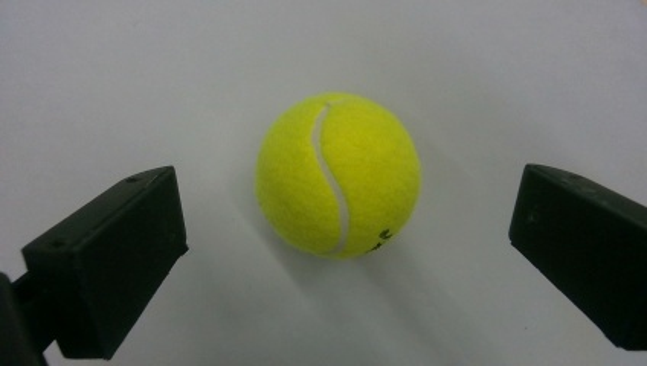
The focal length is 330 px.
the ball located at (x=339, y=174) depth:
4.3 in
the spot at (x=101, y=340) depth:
2.3 in
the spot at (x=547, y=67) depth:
7.7 in
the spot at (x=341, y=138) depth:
4.4 in
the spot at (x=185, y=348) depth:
6.0 in
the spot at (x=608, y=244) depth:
2.6 in
